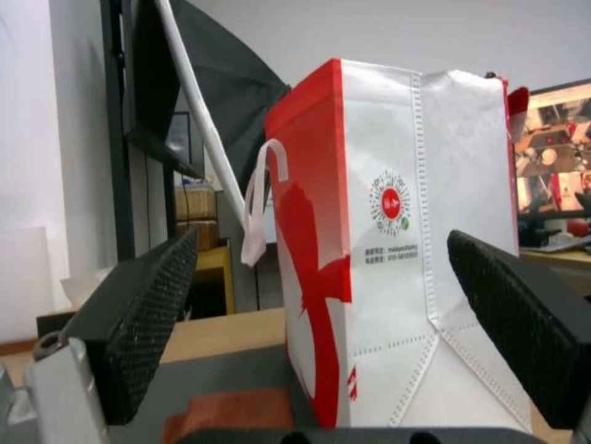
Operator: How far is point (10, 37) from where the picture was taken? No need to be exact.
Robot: The camera is 0.79 m from point (10, 37).
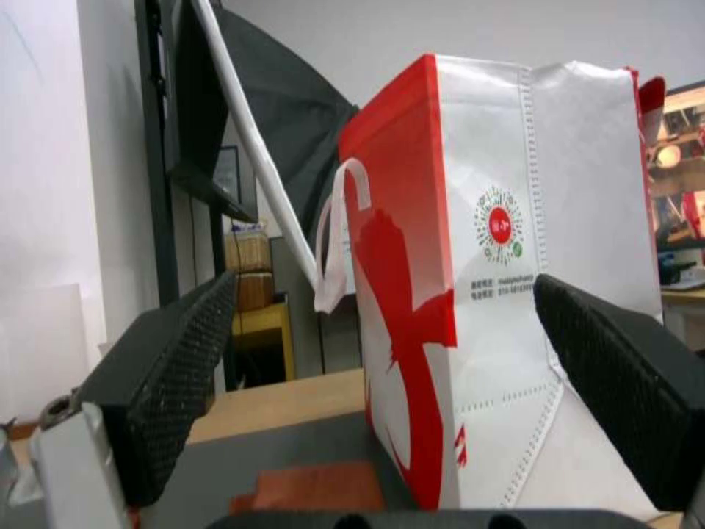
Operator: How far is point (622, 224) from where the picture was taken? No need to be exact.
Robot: The camera is 0.31 m from point (622, 224).
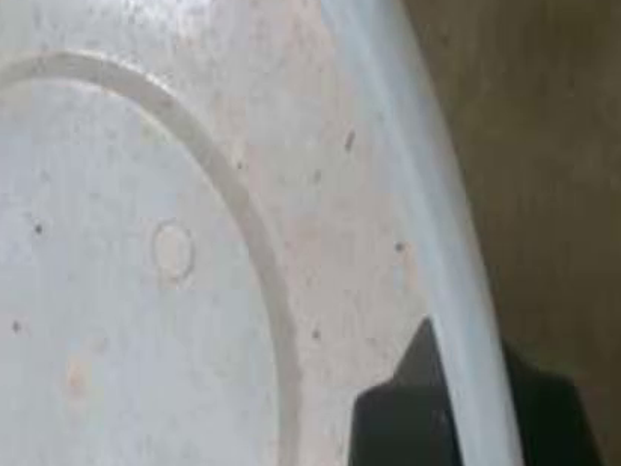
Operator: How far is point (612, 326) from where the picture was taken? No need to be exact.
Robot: The camera is 0.91 m from point (612, 326).
